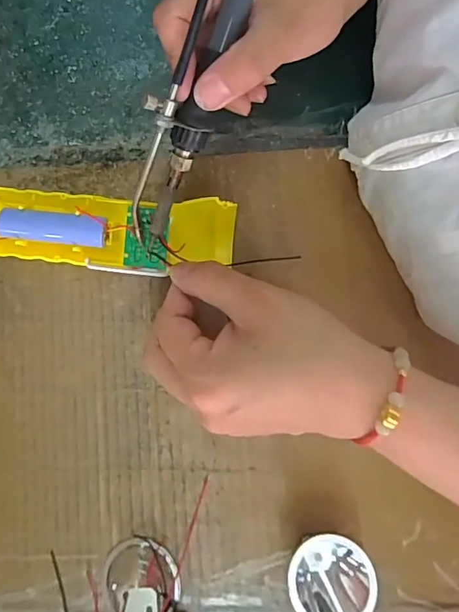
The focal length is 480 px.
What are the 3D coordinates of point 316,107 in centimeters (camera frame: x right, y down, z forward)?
(5.7, -13.4, 30.7)

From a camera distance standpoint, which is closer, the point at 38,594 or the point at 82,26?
the point at 82,26

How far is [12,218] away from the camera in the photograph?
263 mm

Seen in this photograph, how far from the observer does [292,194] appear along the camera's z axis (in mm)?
307

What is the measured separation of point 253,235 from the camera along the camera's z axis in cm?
30.9

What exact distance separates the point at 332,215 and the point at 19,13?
247 millimetres

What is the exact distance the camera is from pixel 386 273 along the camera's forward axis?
322 mm

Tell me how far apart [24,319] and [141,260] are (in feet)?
0.282

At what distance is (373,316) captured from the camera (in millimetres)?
320

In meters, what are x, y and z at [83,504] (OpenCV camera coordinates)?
(-0.090, 0.106, 0.321)

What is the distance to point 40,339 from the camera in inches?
11.94

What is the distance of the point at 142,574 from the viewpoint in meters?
0.315

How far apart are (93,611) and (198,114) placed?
281mm

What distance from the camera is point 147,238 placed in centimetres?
27.6

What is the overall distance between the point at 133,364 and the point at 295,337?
0.387 ft

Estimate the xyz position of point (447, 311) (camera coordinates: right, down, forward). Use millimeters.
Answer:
(105, -6, 275)

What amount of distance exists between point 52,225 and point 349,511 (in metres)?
0.234

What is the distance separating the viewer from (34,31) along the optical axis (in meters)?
0.271

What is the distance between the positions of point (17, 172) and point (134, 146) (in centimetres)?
7.8
